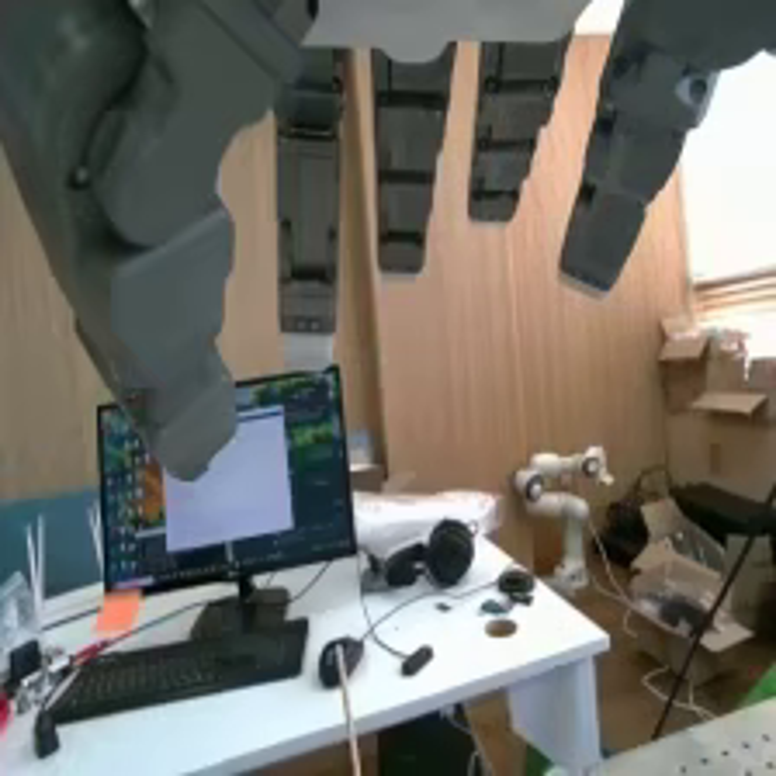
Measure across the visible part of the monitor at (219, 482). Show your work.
Actual size: about 54.4 cm
Opposite edges: (101, 498), (348, 466)
Size in pixels = sqrt((348 - 101)^2 + (498 - 466)^2) = 249 px
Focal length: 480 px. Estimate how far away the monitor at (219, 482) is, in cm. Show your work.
Depth = focal length * actual size / size in pixels = 480 * 54.4 / 249 = 104.9 cm
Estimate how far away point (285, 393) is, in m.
1.075
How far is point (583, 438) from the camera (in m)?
3.004
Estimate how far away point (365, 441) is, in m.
2.795
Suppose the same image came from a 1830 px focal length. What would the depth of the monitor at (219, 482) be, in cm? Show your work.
Depth = focal length * actual size / size in pixels = 1830 * 54.4 / 249 = 399.8 cm
